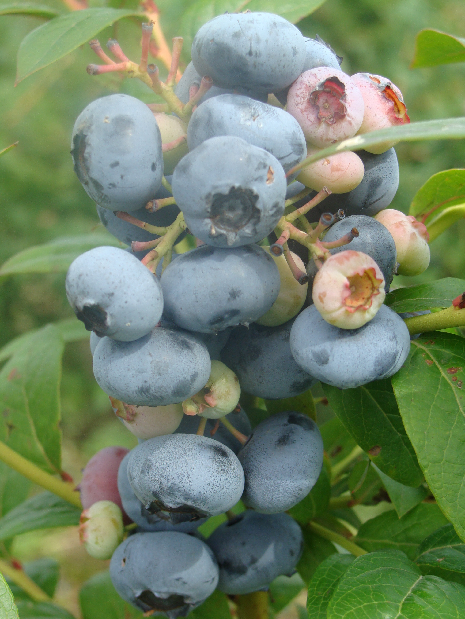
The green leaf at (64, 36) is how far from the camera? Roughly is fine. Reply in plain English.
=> The green leaf at (64, 36) appears at a camera distance of 12 centimeters.
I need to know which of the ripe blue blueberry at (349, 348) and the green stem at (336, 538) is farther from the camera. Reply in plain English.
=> As for the ripe blue blueberry at (349, 348) and the green stem at (336, 538), the farther away is the green stem.
